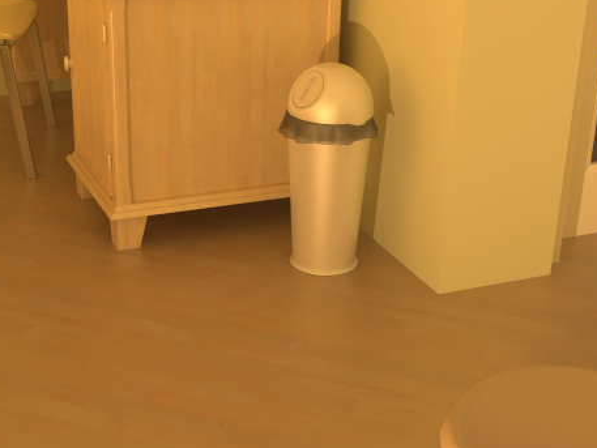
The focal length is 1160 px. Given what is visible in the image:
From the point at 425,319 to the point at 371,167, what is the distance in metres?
0.55

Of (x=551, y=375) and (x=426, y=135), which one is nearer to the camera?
(x=551, y=375)

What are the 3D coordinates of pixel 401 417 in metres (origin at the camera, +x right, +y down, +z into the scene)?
(0.21, 0.40, 2.39)

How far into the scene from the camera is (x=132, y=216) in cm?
305

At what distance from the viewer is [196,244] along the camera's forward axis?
3149mm

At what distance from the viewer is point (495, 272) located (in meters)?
2.97

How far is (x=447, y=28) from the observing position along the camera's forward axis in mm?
2715

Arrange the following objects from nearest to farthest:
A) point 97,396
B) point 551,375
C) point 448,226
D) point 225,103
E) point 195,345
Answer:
point 551,375 < point 97,396 < point 195,345 < point 448,226 < point 225,103

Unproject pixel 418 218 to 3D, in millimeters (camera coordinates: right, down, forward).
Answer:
(308, -13, 2964)

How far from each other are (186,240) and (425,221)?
674mm

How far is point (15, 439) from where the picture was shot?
227 centimetres

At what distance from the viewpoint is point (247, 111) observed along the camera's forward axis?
3.12 metres

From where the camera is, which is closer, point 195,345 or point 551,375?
point 551,375

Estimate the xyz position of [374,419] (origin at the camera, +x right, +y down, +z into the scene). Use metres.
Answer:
(0.16, 0.40, 2.37)

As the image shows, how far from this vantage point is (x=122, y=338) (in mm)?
2656

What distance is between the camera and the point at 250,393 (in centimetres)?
245

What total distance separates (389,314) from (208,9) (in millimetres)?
901

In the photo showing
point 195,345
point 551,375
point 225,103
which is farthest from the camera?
point 225,103

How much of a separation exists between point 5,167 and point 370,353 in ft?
5.08

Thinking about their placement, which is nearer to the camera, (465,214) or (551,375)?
(551,375)

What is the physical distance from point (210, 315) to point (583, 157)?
3.77 feet

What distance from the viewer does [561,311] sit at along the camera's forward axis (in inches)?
112

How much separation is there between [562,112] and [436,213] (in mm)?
396
